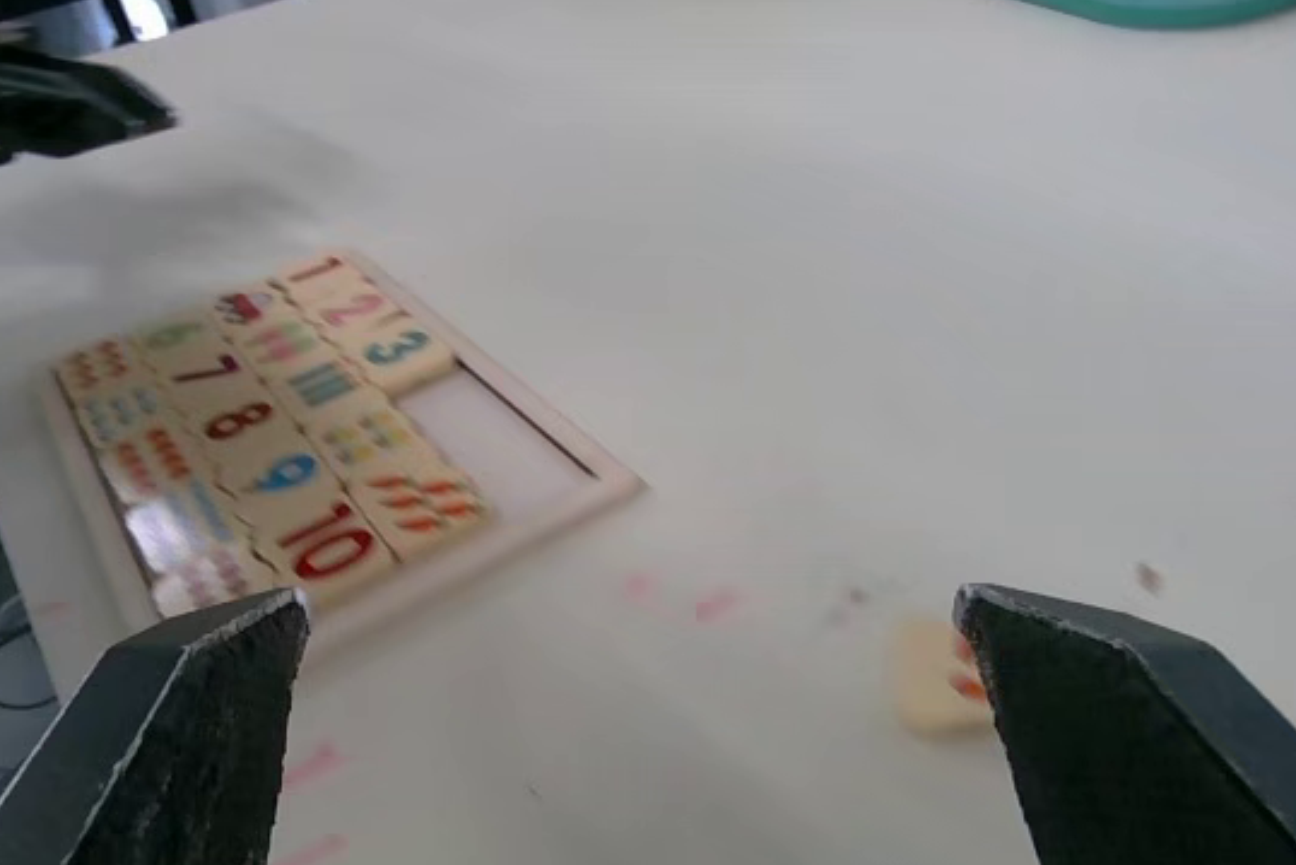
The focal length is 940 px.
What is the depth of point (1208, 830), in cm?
6.4
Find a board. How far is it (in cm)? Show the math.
Position in the image: (304, 432)
Edges: (93, 544), (512, 376)
Size in pixels = sqrt((512 - 93)^2 + (544 - 376)^2) = 451 px
Physical size: about 12.9 cm
Depth = focal length * physical size / size in pixels = 940 * 12.9 / 451 = 26.9 cm
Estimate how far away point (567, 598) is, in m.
0.217
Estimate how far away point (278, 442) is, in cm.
27.6
